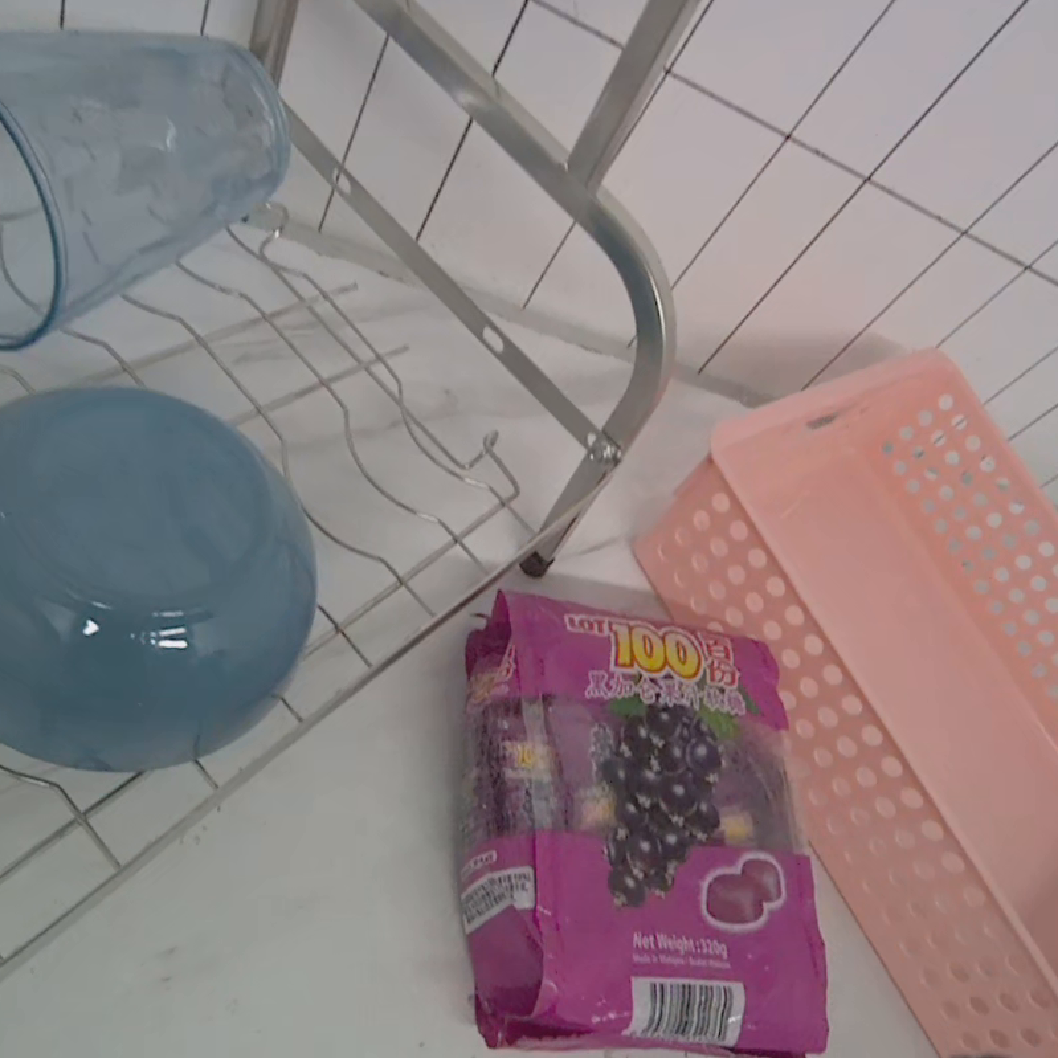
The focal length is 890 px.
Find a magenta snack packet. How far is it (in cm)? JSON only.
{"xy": [640, 919], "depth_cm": 31.3}
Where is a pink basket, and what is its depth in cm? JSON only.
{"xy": [1054, 848], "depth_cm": 52.1}
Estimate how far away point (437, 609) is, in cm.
39.4
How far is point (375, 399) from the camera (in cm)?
42.9
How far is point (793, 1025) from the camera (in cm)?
33.0
